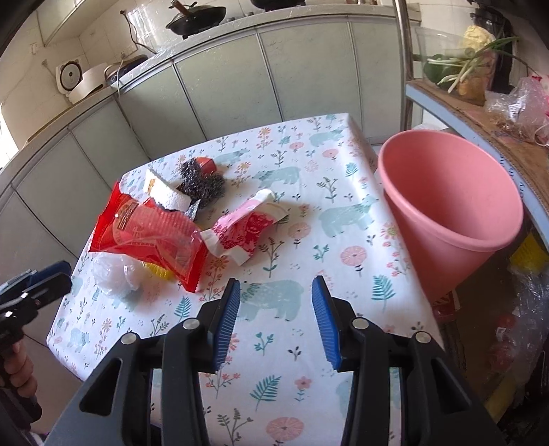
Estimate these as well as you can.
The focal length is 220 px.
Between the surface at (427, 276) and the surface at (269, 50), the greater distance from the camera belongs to the surface at (269, 50).
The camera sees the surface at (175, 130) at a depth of 95.5 cm.
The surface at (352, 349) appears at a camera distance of 6.6 cm.
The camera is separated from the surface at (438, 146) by 26.2 cm.
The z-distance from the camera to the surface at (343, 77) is 77.8 cm.
